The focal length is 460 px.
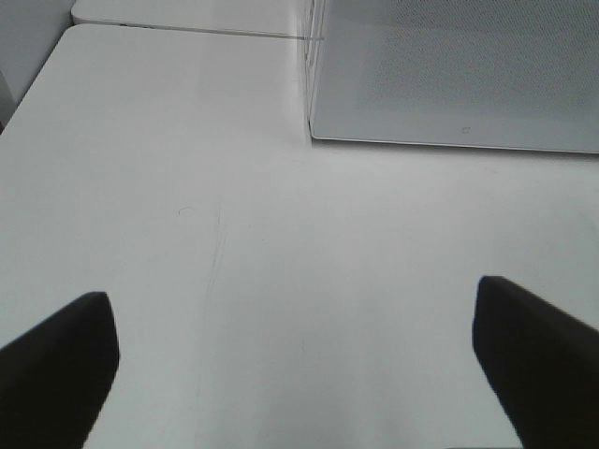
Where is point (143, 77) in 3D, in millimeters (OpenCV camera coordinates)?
(-201, -166, 607)

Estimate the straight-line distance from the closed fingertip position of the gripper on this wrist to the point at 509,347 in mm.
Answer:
50

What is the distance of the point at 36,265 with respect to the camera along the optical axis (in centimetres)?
40.9

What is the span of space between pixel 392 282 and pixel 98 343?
34.2 centimetres

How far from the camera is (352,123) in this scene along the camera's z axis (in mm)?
506

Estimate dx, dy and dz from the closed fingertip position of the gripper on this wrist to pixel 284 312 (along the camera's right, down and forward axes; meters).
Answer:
(-0.012, 0.061, 0.274)

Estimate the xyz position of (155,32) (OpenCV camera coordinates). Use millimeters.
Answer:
(-208, -252, 682)

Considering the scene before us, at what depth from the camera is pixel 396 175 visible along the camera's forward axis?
515mm

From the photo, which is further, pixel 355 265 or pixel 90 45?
pixel 90 45

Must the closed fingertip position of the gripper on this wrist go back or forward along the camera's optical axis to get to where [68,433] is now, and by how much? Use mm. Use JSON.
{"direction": "back", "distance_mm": 23}

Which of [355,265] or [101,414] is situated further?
[355,265]

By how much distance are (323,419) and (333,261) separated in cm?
14.0

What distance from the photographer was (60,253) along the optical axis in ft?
1.372

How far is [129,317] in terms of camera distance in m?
0.382

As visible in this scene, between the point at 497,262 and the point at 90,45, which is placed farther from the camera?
the point at 90,45

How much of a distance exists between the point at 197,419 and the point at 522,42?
1.402 ft

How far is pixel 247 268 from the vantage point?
421mm

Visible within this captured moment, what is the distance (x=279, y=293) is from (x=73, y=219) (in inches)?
8.34

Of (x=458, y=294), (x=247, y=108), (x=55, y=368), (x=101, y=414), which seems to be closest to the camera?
(x=55, y=368)

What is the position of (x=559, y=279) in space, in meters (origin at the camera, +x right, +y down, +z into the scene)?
(0.245, 0.070, 0.436)

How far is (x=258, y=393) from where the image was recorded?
1.142 ft

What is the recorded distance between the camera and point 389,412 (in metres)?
0.346

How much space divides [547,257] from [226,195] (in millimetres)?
322

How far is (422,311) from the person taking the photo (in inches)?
15.95

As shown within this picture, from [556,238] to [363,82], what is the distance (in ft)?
0.819

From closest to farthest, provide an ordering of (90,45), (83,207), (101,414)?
(101,414) → (83,207) → (90,45)

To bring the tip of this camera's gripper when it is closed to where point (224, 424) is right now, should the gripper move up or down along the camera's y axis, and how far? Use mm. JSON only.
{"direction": "down", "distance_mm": 125}
